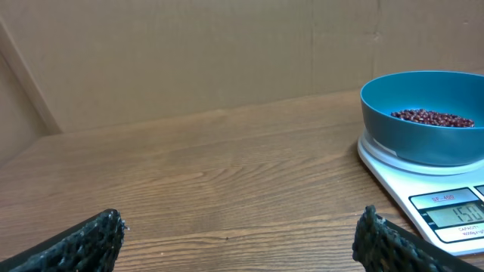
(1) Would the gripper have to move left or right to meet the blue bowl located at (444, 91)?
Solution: right
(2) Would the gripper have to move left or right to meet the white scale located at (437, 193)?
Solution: right
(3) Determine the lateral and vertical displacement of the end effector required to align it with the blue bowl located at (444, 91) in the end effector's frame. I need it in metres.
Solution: right: 0.291, down: 0.025
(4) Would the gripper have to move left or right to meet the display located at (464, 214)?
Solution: right
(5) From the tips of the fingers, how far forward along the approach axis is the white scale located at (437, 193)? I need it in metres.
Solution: 0.145
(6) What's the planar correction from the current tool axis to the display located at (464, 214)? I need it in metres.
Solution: right: 0.226, down: 0.108
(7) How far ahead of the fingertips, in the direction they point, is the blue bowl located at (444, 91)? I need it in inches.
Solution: 10.9
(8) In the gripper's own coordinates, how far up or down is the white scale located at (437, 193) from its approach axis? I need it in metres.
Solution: down: 0.103
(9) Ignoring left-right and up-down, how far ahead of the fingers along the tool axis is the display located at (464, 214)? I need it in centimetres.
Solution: 11.8
